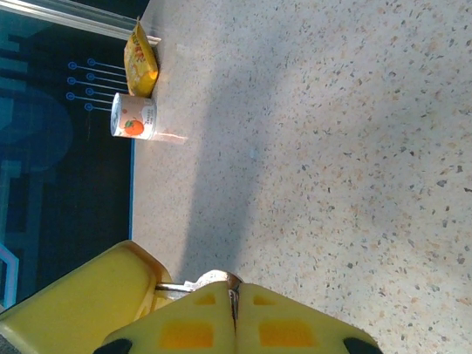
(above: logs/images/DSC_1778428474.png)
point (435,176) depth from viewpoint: 6.3 inches.
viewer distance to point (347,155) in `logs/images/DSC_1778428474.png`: 8.2 inches.
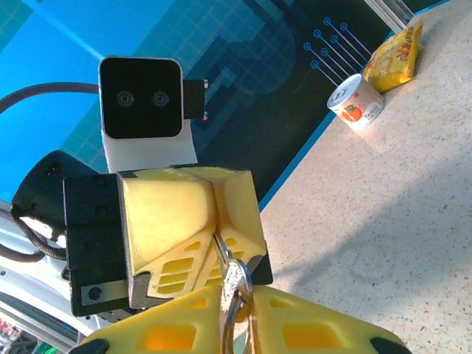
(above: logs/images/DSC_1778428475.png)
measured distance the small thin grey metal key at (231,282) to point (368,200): 15.7 inches.
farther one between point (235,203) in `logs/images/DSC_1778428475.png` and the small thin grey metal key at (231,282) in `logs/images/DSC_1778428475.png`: Point (235,203) in `logs/images/DSC_1778428475.png`.
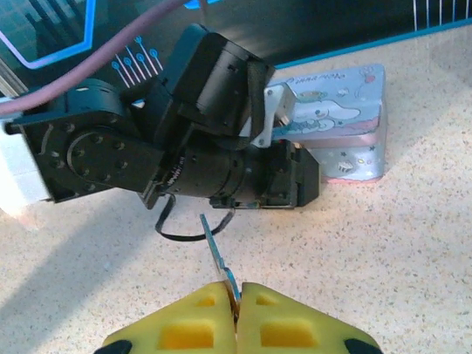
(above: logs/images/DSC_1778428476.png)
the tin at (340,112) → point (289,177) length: 4.6 inches.
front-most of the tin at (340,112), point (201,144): Point (201,144).
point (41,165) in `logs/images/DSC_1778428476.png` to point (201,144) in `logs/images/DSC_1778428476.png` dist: 4.1 inches.
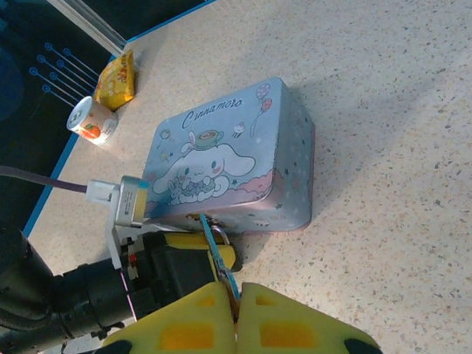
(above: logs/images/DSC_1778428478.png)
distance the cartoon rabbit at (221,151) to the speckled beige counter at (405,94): 7.0 inches.
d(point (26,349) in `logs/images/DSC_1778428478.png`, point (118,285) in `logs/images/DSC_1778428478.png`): 3.4 inches.
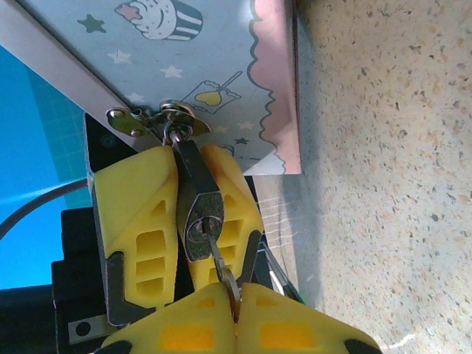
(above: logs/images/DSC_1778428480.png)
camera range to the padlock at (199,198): 4.1 inches.
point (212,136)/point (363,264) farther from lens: Point (363,264).
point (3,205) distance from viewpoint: 28.2 inches.
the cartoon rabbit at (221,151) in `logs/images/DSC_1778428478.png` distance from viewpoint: 12.1 inches.
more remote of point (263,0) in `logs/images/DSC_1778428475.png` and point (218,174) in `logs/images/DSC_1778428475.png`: Point (263,0) in `logs/images/DSC_1778428475.png`.
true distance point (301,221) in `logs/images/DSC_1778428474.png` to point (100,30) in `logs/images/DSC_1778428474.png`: 29.6 inches.
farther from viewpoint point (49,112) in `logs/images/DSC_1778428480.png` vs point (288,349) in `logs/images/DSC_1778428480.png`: Point (49,112) in `logs/images/DSC_1778428480.png`.
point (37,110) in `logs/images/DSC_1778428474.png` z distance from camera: 27.7 inches.
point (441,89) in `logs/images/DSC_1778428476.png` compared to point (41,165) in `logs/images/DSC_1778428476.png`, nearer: Point (41,165) in `logs/images/DSC_1778428476.png`.
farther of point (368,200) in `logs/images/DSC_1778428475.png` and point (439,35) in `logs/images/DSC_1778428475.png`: Point (439,35) in `logs/images/DSC_1778428475.png`.
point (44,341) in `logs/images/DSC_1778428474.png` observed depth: 3.4 inches.
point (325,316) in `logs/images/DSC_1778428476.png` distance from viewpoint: 2.9 inches.
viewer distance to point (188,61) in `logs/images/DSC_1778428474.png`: 18.3 inches.
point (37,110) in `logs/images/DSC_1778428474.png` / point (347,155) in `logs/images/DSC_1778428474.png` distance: 27.7 inches.
